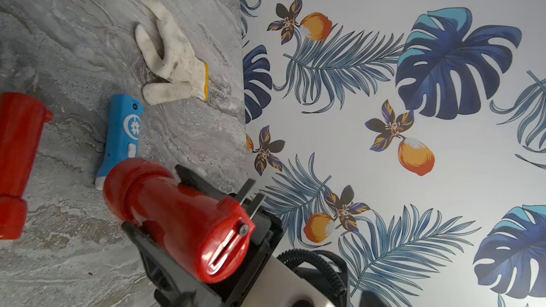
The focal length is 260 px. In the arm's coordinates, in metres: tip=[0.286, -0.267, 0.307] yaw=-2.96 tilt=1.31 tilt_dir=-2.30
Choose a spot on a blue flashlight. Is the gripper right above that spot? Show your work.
Blue flashlight: at (122, 135)
Where the gripper would land: left of the image
Error right in the image: about 0.144 m
Error up in the image: about 0.115 m
Image right, in the arm's axes = (cos(yaw), sin(yaw)) = (cos(-2.96), sin(-2.96)) = (-0.984, -0.181)
Image up, in the arm's axes = (-sin(yaw), cos(yaw)) = (0.181, -0.984)
Move = error right * image right + error up * image up = 0.144 * (-0.984, -0.181) + 0.115 * (0.181, -0.984) = (-0.121, -0.139) m
Target = tip + move = (0.286, -0.267) + (-0.121, -0.139) = (0.165, -0.406) m
Distance to move = sqrt((-0.121)^2 + (-0.139)^2) = 0.184 m
Lined up (within 0.02 m)? 0.184 >= 0.02, so no
